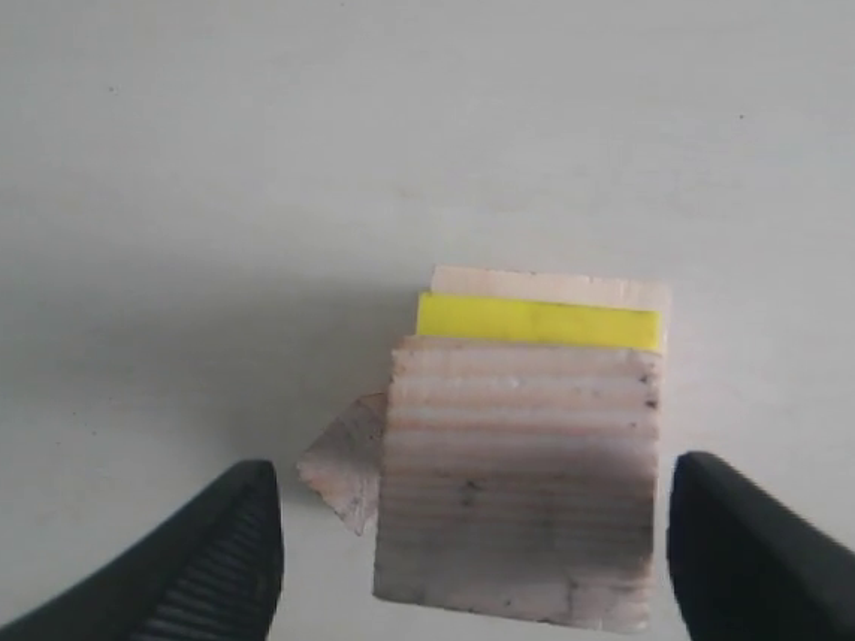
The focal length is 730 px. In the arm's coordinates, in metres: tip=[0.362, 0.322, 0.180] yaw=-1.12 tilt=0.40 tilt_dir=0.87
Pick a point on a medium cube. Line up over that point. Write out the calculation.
Medium cube: pixel (514, 477)
Spot straight below the gripper: (486, 491)
Offset right in the picture ~ 0.005 m
Offset up in the picture ~ 0.002 m
Picture right, in the arm's axes = (cos(yaw), sin(yaw)) = (cos(-1.12), sin(-1.12)) = (0.436, -0.900)
Picture up, in the arm's axes = (-sin(yaw), cos(yaw)) = (0.900, 0.436)
Move = offset right * picture right + offset up * picture up = 0.005 * (0.436, -0.900) + 0.002 * (0.900, 0.436) = (0.004, -0.004) m
Target = tip + move = (0.362, 0.322) + (0.004, -0.004) = (0.366, 0.318) m
Length of the move = sqrt(0.004**2 + (-0.004)**2) = 0.006 m
Lined up before the move (within 0.02 m)? 0.006 < 0.02, so yes
